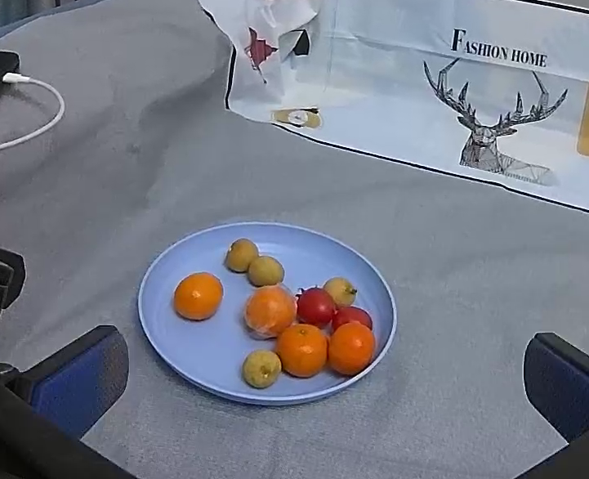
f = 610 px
<question>Report the depth value at point (265, 355).
a: 22 centimetres b: 12 centimetres c: 42 centimetres d: 79 centimetres</question>
<answer>c</answer>
<question>Which is farther away in this picture, point (386, 202) or point (491, 78)?
a: point (491, 78) b: point (386, 202)</question>
<answer>a</answer>
<question>depth of point (397, 66)
a: 41 centimetres b: 21 centimetres c: 78 centimetres</question>
<answer>c</answer>
<question>Point (78, 248) is how far from the camera?
a: 50 centimetres b: 82 centimetres</question>
<answer>a</answer>
<question>I need to know if point (569, 42) is closer than 90 centimetres to the camera.
a: Yes b: No</question>
<answer>a</answer>
<question>What's the camera's distance to point (152, 8)?
a: 109 centimetres b: 61 centimetres</question>
<answer>b</answer>
